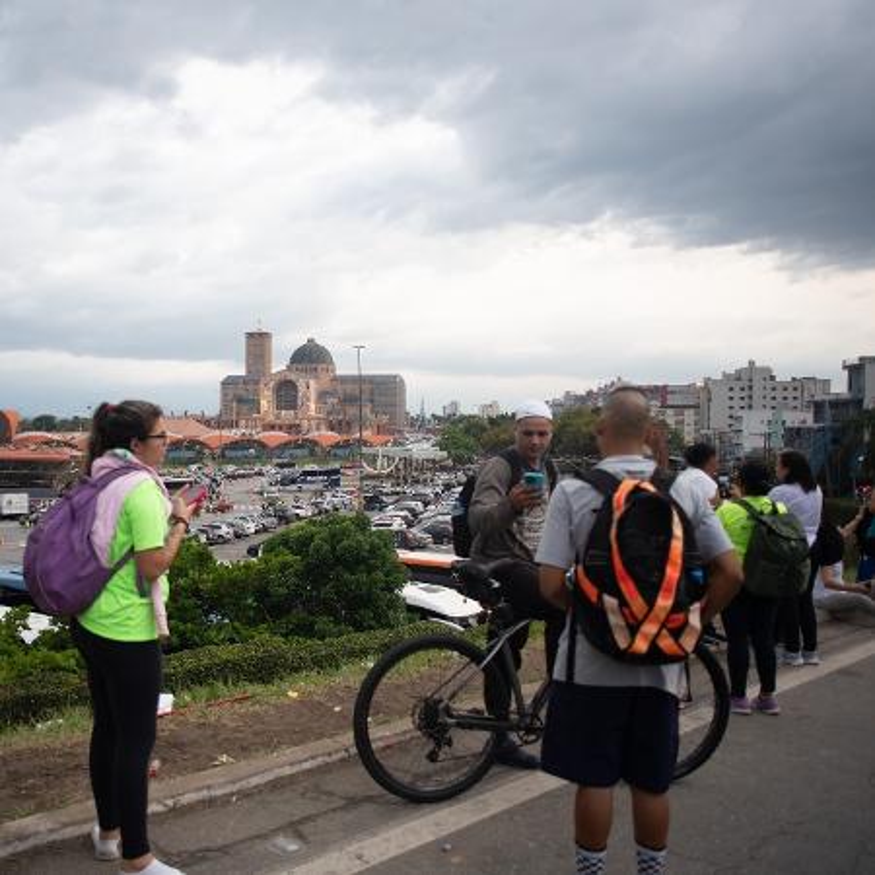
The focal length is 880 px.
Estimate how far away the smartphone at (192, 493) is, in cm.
339.8
